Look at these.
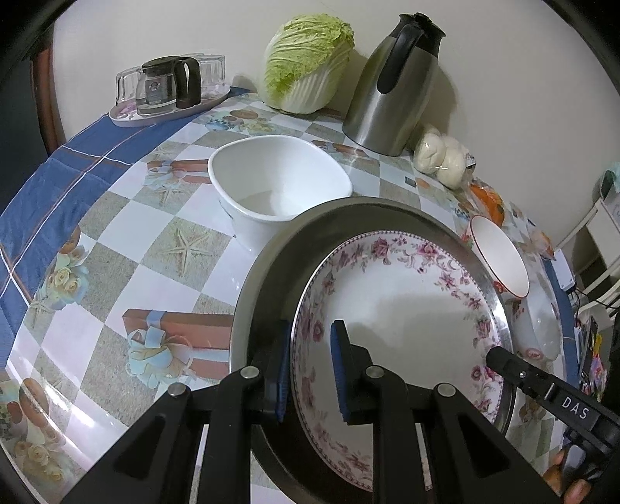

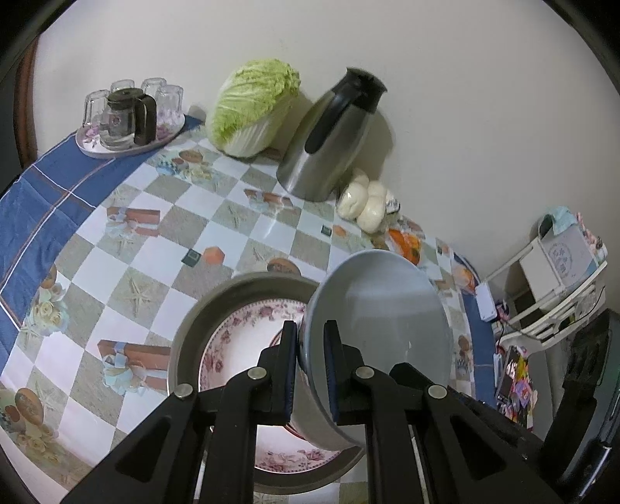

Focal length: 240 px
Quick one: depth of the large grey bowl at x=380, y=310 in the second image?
16.2 cm
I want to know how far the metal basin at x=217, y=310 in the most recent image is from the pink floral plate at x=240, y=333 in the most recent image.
3.5 cm
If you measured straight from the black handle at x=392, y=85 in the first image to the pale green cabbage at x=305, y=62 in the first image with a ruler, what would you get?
14.2 cm
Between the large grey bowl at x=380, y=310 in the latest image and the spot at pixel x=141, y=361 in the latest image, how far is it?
24.0 cm
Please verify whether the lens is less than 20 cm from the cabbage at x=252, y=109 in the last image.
No
